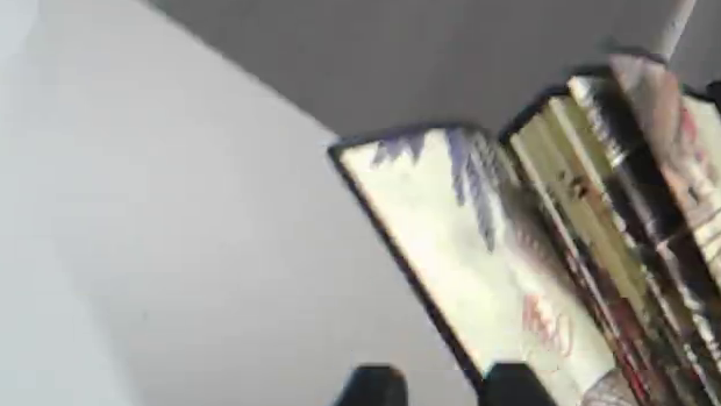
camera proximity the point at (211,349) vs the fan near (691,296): The fan near (691,296)
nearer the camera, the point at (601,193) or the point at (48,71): The point at (601,193)
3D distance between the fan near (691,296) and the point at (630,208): 2.7 cm
